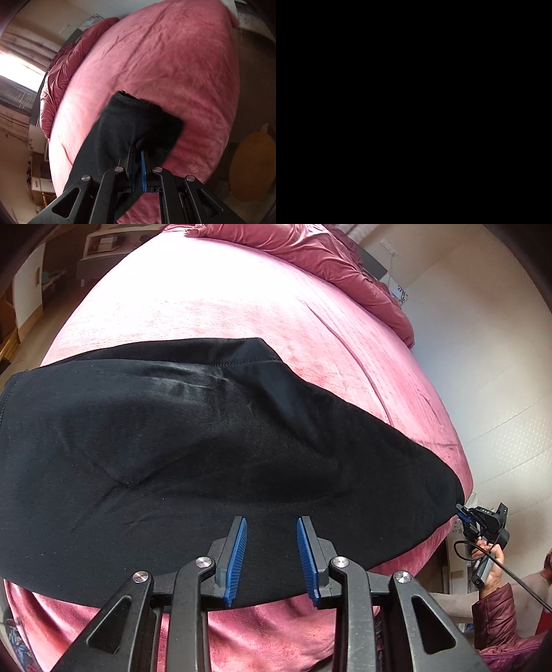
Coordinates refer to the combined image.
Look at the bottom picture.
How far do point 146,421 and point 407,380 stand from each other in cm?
80.8

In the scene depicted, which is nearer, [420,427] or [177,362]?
[177,362]

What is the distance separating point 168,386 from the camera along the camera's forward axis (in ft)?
0.55

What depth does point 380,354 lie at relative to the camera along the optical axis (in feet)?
1.83

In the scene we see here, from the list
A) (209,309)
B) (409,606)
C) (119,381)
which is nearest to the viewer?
(409,606)

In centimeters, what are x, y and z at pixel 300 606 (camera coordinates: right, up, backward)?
(2.8, -13.7, -17.0)

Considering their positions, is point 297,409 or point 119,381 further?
point 297,409

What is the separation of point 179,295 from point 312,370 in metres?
0.26

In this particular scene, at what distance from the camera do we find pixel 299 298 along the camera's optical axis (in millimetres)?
427

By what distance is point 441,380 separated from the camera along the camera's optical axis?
1.33 metres

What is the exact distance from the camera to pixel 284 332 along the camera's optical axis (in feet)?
1.02

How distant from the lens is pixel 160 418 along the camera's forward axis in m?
0.15

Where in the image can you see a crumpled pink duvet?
(331, 261)

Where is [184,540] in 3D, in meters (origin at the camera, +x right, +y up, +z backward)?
(-0.062, -0.054, -0.136)

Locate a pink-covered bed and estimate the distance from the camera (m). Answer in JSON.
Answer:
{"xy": [213, 304], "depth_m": 0.263}

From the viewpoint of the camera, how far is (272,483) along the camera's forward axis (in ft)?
0.61

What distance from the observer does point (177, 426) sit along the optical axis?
156 millimetres

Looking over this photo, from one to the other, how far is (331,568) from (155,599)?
70mm

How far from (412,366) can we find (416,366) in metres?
0.22
